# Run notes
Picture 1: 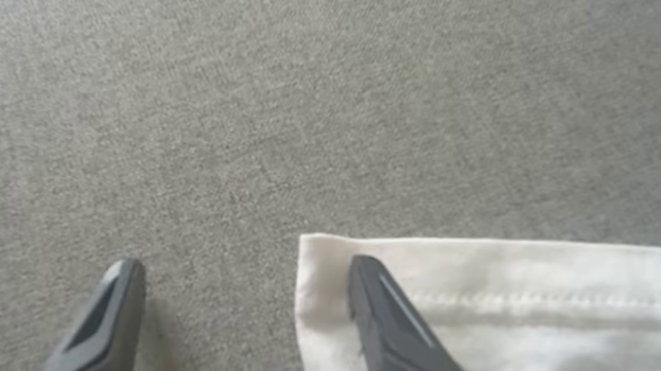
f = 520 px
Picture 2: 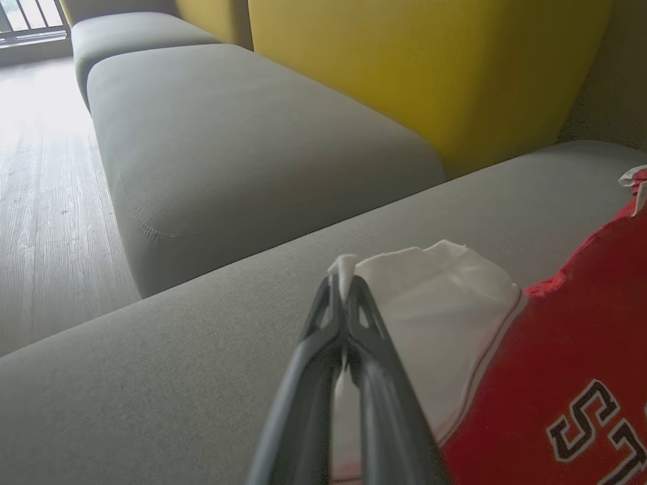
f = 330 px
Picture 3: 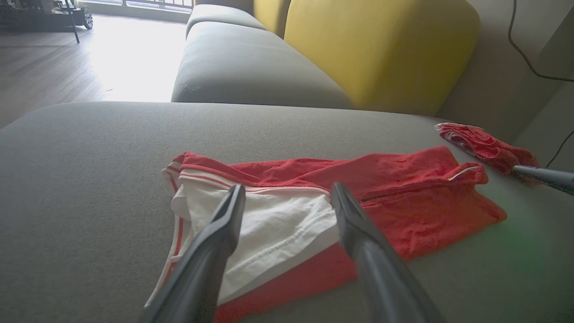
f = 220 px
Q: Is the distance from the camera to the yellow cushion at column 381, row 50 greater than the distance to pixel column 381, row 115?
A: yep
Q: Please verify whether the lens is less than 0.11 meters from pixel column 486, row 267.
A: nope
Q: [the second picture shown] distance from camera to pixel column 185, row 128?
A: Looks like 0.586 meters.
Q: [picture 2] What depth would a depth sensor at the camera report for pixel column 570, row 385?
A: I'd say 0.212 meters.
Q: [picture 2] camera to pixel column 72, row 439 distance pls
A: It's 0.216 meters away.
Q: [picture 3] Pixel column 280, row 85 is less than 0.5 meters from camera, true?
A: nope
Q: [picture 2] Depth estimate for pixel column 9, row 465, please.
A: It's roughly 0.207 meters from the lens.
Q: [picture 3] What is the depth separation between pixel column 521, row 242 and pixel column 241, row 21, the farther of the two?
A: Close to 1.209 meters.
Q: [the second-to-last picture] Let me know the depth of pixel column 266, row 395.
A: I'd estimate 0.227 meters.
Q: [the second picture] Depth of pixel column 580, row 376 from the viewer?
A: 0.215 meters, roughly.
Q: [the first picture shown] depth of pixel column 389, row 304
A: Estimated at 0.091 meters.
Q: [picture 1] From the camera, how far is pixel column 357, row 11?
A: It's 0.139 meters away.
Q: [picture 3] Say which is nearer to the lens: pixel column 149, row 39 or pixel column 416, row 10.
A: Pixel column 416, row 10, by the look of it.
